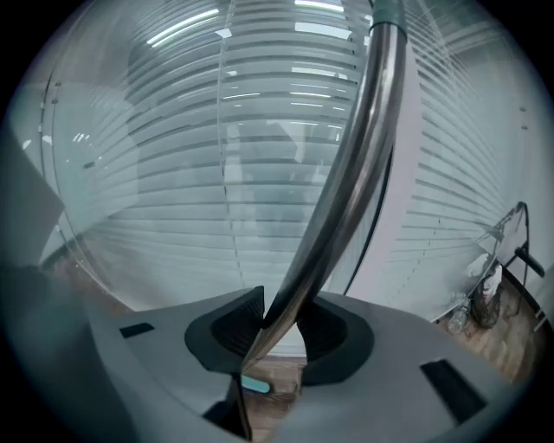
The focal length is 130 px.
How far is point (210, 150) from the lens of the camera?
0.147 m

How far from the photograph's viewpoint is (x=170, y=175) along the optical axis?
0.159 meters

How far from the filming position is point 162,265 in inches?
9.39

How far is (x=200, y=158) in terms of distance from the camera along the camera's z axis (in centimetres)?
15.1

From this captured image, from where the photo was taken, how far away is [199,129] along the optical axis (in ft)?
0.439
